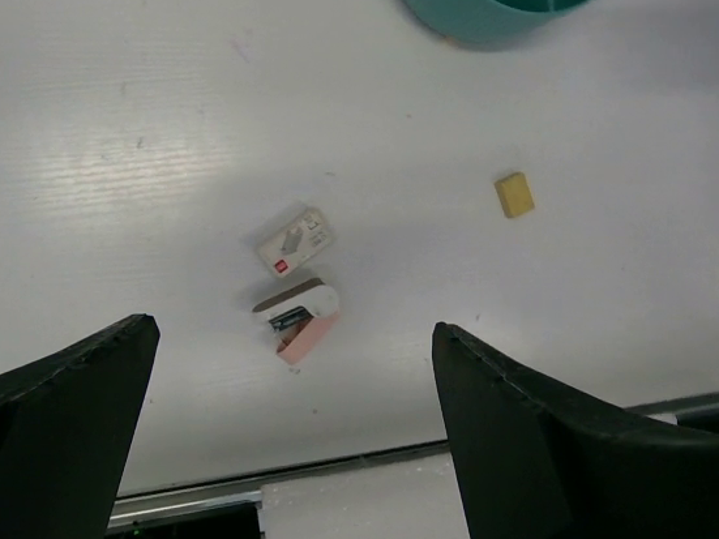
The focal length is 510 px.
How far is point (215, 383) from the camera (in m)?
0.410
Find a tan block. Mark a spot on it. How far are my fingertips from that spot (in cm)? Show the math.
Where the fingertips would meet: at (291, 329), depth ≈ 14.9 cm
Tan block: at (513, 189), depth ≈ 42.0 cm
Ahead = object depth - fingertip depth = 42.0 - 14.9 = 27.1 cm
Right of the fingertips ≈ 17.2 cm
Down from the fingertips ≈ -8.4 cm
Straight-line distance = sqrt(ahead^2 + right^2 + down^2) = sqrt(27.1^2 + 17.2^2 + (-8.4)^2) = 33.2 cm
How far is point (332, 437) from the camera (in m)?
0.437
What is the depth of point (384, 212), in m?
0.412
